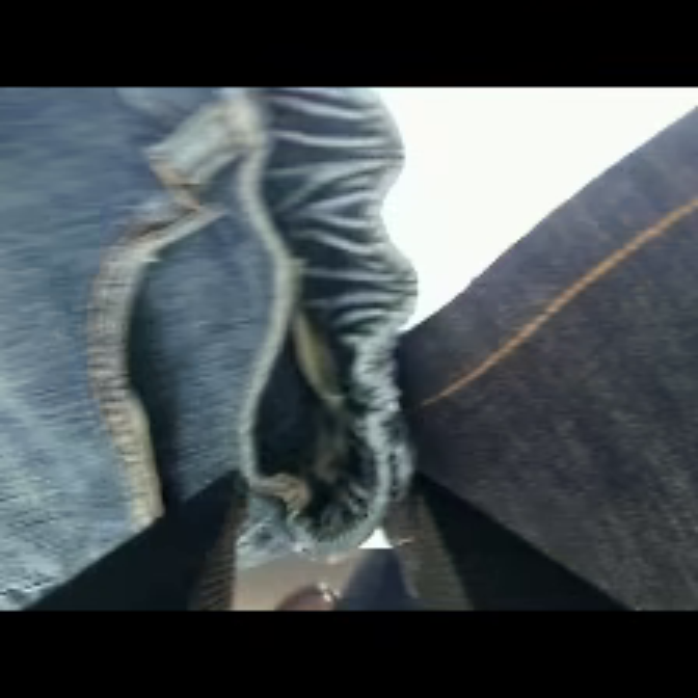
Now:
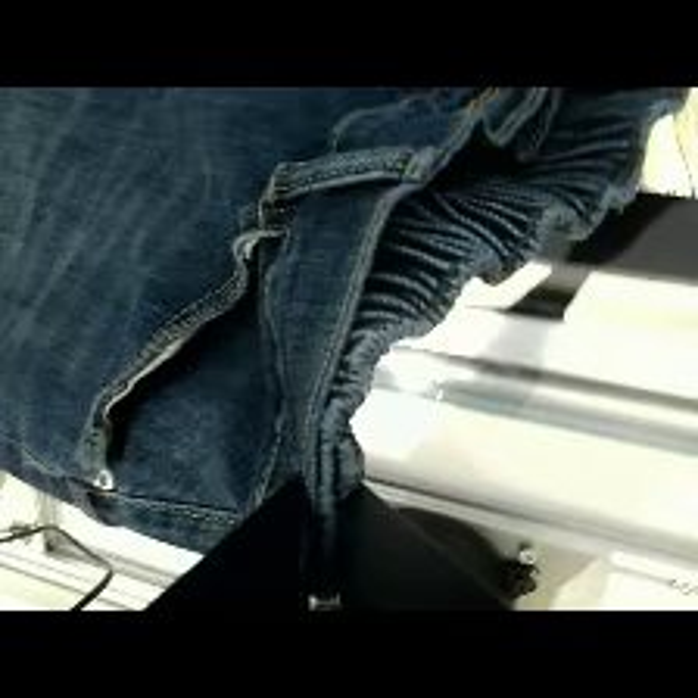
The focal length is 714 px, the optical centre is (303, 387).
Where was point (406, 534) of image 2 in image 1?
on the gripper
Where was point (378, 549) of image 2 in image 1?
on the gripper
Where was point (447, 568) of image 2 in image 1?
on the gripper
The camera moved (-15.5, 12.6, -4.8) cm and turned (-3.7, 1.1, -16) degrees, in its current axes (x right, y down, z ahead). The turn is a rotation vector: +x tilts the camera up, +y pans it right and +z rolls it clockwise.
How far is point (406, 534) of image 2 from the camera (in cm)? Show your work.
Match in image 1: it moves with the camera, so can't triangulate
Depth: about 12.2 cm
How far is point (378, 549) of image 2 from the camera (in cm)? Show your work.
Match in image 1: it moves with the camera, so can't triangulate
Depth: about 11.7 cm
